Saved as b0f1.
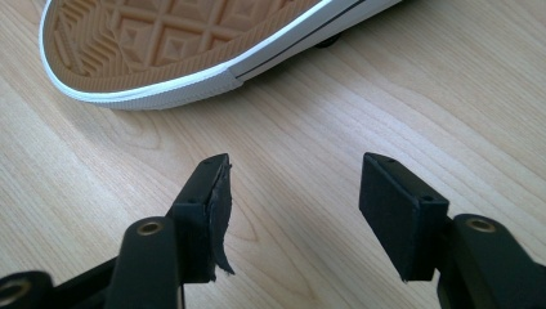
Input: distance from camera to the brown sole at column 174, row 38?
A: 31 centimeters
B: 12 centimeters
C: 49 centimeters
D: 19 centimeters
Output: B
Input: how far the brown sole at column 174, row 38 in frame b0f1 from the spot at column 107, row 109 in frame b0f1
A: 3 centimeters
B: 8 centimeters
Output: B
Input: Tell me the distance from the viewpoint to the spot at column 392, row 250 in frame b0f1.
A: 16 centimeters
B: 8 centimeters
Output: B
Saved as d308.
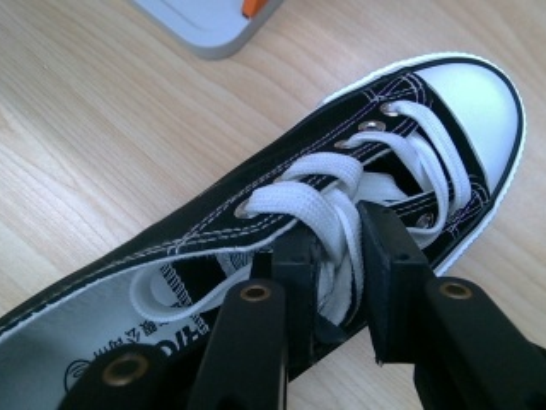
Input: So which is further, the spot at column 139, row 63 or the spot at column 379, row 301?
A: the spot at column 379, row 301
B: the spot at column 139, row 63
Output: B
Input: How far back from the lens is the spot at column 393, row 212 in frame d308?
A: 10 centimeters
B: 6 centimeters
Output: A
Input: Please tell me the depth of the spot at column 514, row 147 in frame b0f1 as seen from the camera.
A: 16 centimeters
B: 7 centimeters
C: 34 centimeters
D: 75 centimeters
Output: A
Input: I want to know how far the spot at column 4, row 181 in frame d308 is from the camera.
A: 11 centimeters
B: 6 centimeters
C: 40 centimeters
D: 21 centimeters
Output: D
